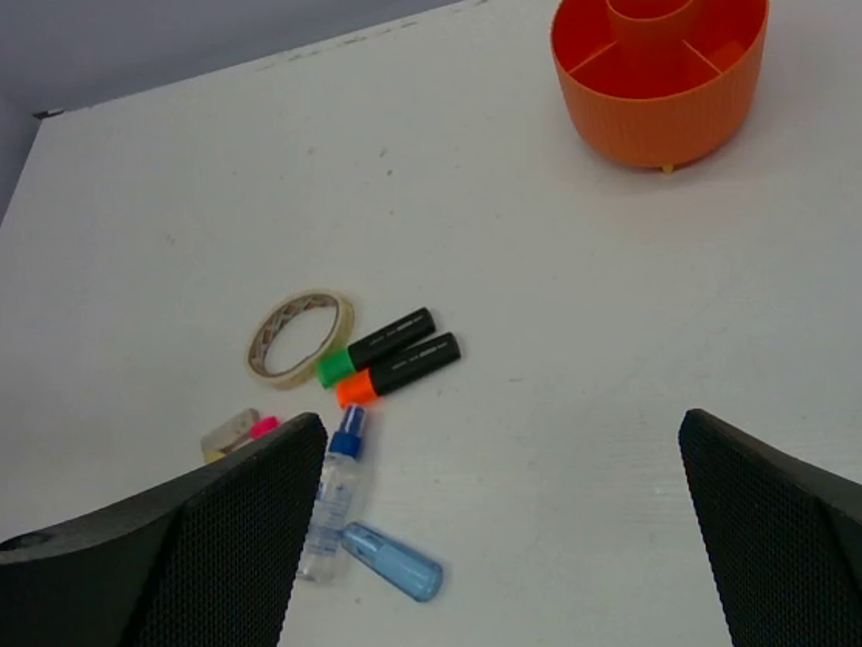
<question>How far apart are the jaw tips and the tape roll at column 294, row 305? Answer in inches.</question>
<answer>roughly 17.4 in</answer>
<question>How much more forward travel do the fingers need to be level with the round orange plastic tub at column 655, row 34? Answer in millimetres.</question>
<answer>roughly 323 mm</answer>
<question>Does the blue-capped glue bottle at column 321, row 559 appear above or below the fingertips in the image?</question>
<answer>below</answer>
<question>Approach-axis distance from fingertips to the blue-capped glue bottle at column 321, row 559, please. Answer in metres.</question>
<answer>roughly 0.081 m</answer>
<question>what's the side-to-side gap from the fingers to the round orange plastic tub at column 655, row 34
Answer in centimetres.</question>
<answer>right: 9.8 cm</answer>
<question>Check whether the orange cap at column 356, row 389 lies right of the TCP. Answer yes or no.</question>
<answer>no</answer>
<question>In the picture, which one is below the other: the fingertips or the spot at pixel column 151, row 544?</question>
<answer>the spot at pixel column 151, row 544</answer>
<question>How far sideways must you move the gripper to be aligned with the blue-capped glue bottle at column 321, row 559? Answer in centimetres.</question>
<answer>left: 13.9 cm</answer>
